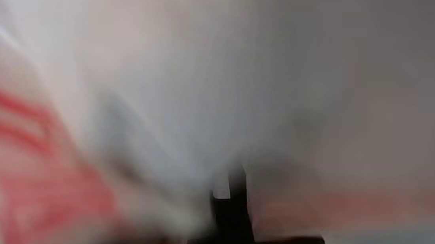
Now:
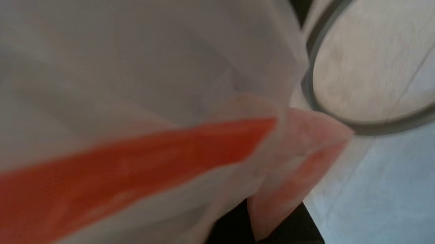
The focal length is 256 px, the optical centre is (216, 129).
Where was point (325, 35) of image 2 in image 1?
out of view
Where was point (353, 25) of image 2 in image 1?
out of view
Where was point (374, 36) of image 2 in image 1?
out of view
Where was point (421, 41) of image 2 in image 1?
out of view
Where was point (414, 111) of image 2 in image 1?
out of view
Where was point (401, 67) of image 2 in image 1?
out of view
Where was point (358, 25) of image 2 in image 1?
out of view
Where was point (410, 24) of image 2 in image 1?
out of view
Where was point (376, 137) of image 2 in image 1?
out of view
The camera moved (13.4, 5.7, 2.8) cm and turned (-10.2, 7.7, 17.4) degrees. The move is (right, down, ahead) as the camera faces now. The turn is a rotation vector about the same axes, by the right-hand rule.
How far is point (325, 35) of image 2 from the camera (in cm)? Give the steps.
Same point in image 1: out of view, so can't triangulate
Depth: about 29.9 cm
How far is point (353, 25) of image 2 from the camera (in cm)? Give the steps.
Same point in image 1: out of view, so can't triangulate
Depth: about 29.3 cm
